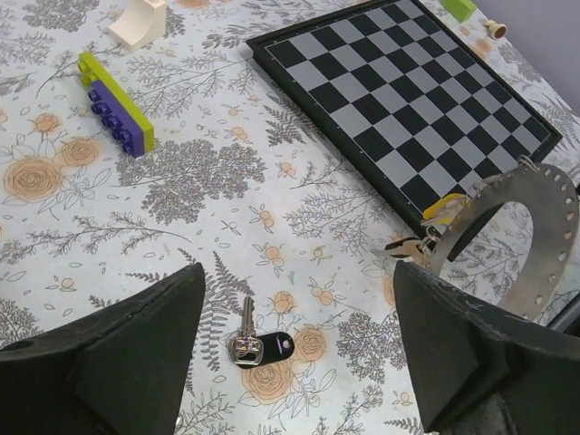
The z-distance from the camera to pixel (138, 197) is 328 mm.
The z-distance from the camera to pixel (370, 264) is 363 mm.
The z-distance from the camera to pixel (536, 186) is 196 mm.
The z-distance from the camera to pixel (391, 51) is 499 mm.
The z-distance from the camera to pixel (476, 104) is 498 mm.
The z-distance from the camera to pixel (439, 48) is 535 mm.
